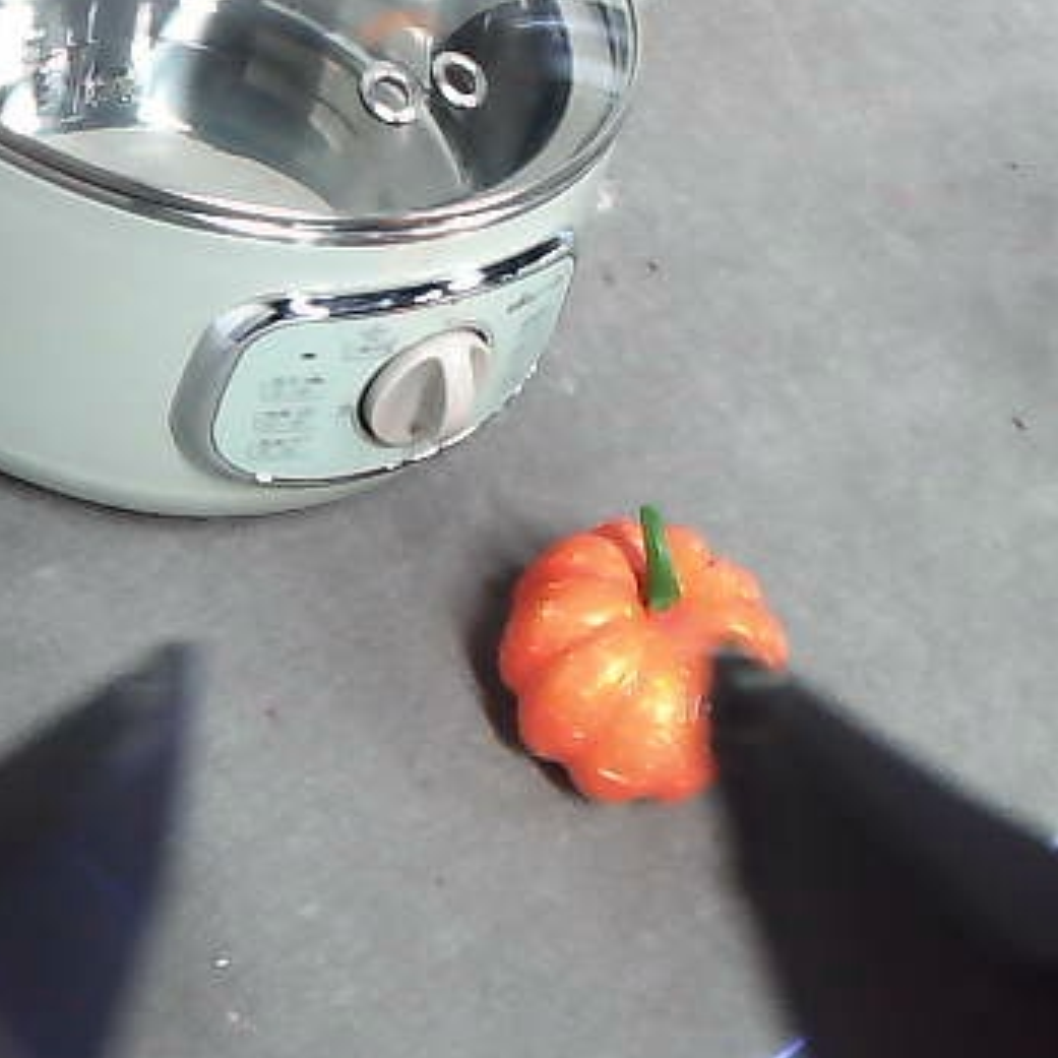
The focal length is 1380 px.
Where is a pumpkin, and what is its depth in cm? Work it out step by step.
Location: (638, 660)
Edges: (558, 769), (700, 541)
Size in pixels = √((700 - 558)² + (769 - 541)²) = 269 px
True size ≈ 8.1 cm
Distance = focal length × true size / size in pixels = 1380 × 8.1 / 269 = 41.6 cm
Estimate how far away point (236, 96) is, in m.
0.50
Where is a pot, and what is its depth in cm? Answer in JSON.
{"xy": [129, 254], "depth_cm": 32.3}
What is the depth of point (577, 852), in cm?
39.4
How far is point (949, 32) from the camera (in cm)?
76.7
